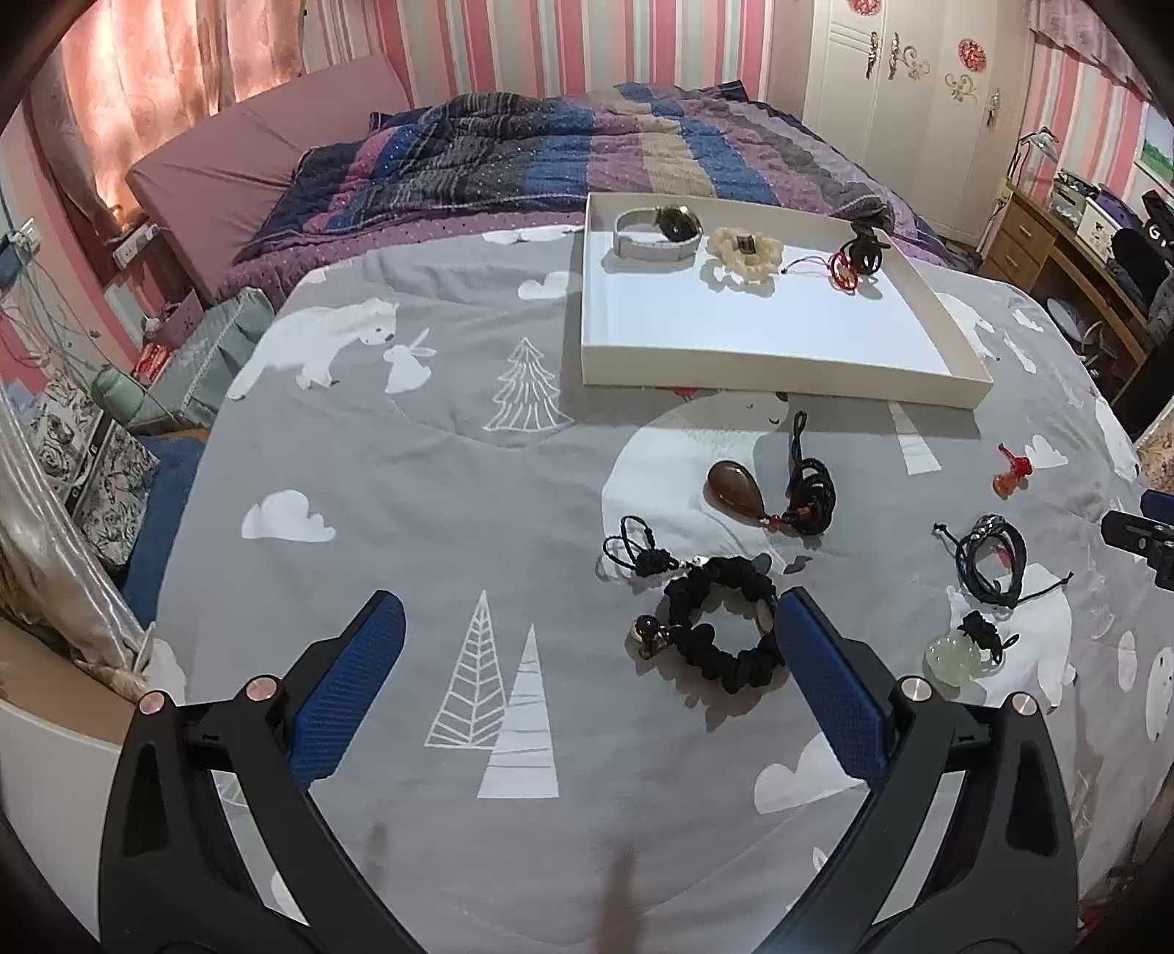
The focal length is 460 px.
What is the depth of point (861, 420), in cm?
26.4
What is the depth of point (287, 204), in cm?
105.7
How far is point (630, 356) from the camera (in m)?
0.255
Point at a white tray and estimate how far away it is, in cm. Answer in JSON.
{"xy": [662, 326], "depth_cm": 31.1}
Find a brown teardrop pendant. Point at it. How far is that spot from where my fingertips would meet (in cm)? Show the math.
Where the fingertips would meet: at (585, 586), depth: about 13.1 cm
Brown teardrop pendant: at (731, 485), depth: about 23.2 cm
Ahead = object depth - fingertip depth = 23.2 - 13.1 = 10.1 cm
Right of the fingertips: about 7.7 cm
Down from the fingertips: about -2.6 cm
Straight-line distance = sqrt(ahead^2 + right^2 + down^2) = sqrt(10.1^2 + 7.7^2 + (-2.6)^2) = 13.0 cm
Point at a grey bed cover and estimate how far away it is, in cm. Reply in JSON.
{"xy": [536, 787], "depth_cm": 15.8}
